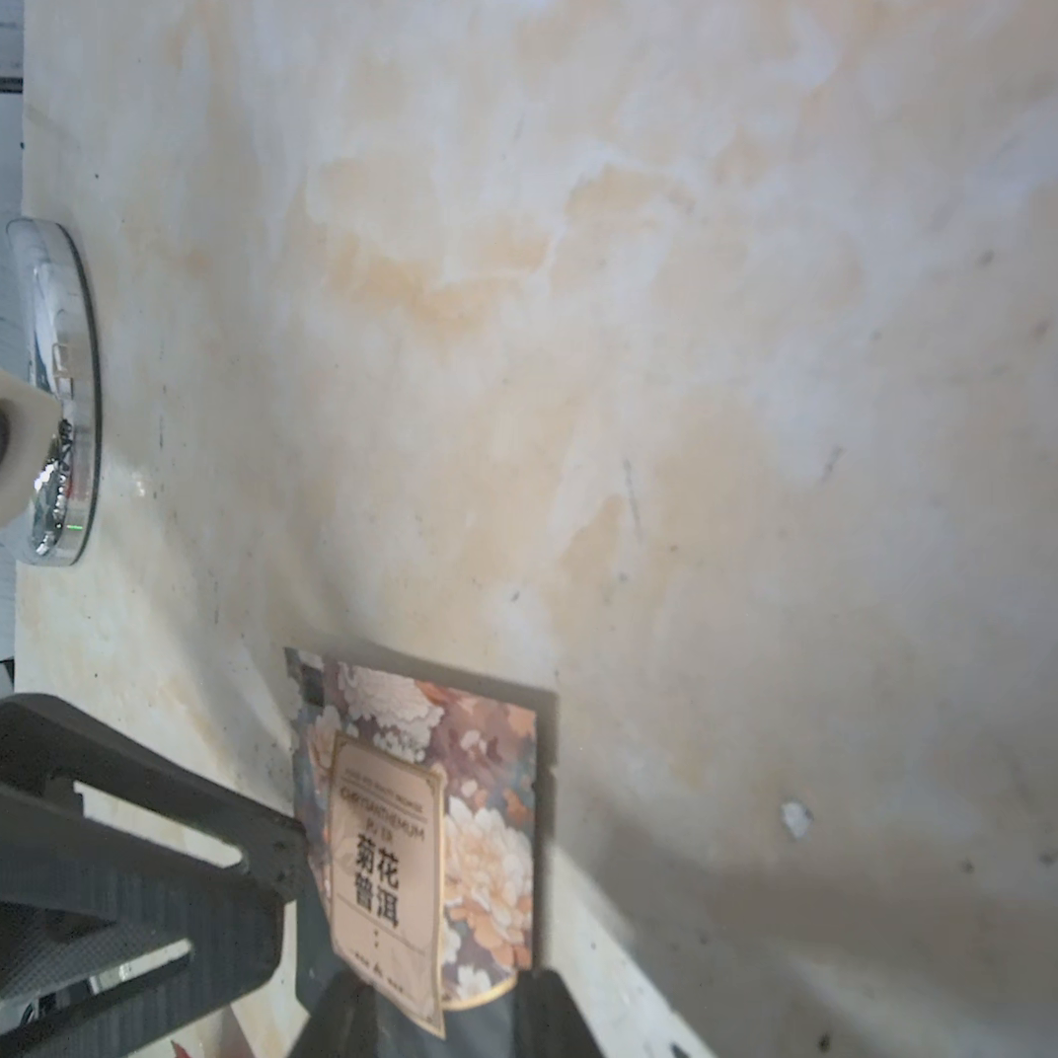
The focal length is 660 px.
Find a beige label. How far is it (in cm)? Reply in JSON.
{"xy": [384, 796], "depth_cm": 14.7}
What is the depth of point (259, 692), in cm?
18.8
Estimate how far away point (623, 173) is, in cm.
9.3
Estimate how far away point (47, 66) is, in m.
0.29
